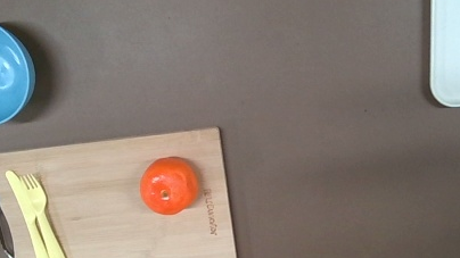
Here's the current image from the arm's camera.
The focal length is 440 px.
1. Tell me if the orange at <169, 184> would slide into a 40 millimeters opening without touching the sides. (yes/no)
No
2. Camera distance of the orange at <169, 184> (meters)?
Depth: 0.560 meters.
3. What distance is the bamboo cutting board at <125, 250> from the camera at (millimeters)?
Around 649 millimeters.
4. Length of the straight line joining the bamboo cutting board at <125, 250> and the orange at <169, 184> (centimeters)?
approx 15.7 centimeters
